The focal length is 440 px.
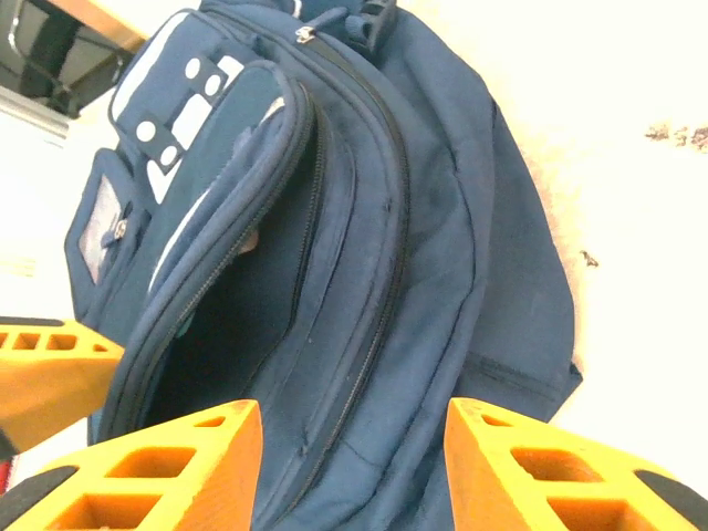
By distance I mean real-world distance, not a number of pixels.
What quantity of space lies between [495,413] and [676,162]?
0.648ft

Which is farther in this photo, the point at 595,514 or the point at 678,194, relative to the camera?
the point at 678,194

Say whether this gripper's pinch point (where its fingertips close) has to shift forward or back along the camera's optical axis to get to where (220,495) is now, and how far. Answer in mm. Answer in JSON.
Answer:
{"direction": "back", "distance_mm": 25}

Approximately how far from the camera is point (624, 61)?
235 mm

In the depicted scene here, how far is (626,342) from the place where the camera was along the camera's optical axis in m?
0.20

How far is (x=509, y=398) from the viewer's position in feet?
0.61

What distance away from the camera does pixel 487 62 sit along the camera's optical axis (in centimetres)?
28.5

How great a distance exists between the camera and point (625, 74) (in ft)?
0.76

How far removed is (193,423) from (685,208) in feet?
0.76

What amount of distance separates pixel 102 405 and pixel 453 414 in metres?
0.16

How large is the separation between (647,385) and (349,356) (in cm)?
13.7

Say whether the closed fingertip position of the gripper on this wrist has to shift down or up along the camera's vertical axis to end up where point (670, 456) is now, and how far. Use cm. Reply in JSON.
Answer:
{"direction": "down", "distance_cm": 4.9}

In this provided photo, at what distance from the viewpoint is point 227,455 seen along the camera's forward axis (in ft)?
0.23

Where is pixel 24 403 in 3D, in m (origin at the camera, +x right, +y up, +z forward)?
(-0.132, -0.057, 0.175)

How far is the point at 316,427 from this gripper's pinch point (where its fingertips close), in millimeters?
101

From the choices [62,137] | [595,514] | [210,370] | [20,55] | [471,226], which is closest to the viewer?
[595,514]

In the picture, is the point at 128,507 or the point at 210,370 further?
the point at 210,370

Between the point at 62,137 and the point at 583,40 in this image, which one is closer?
the point at 583,40

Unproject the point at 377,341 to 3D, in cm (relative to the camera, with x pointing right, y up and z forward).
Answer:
(1.1, -3.3, 18.4)

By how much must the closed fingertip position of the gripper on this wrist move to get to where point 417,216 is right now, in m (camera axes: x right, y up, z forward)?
(0.027, 0.054, 0.091)

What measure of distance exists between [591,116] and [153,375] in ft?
0.83

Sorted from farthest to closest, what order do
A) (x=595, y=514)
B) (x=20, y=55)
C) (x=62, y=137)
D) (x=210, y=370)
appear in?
(x=20, y=55) → (x=62, y=137) → (x=210, y=370) → (x=595, y=514)

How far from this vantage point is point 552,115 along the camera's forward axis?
0.25 metres

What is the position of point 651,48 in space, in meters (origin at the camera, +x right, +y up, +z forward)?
(0.159, 0.114, 0.229)

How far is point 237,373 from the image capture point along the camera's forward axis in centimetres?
21.9

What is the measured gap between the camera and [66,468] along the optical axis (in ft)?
0.21

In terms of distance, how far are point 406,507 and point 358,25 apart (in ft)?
0.83
